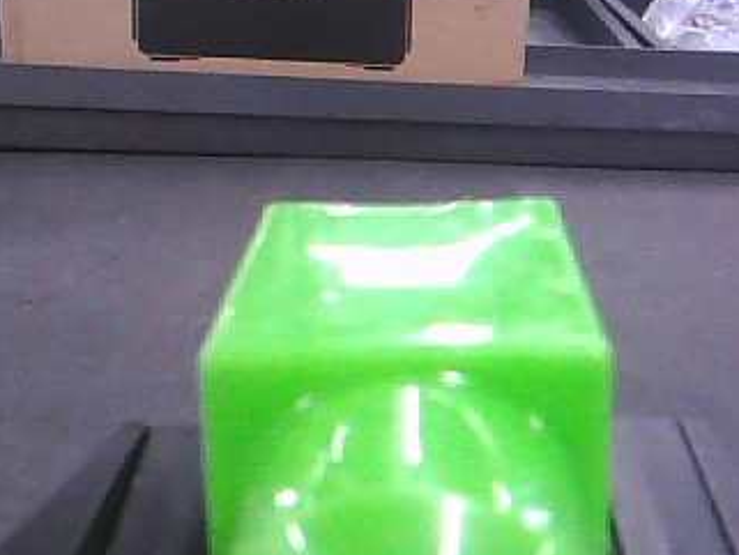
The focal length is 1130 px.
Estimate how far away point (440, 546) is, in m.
0.078
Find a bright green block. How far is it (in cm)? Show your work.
Pixel: (410, 360)
Edge pixels: (208, 487), (608, 487)
Size in the image = 608 - 208 = 400 px
Actual size ~ 3.1 cm
Depth = focal length * actual size / size in the image = 1130 * 3.1 / 400 = 8.8 cm
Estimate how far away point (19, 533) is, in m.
0.093
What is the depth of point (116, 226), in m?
0.854
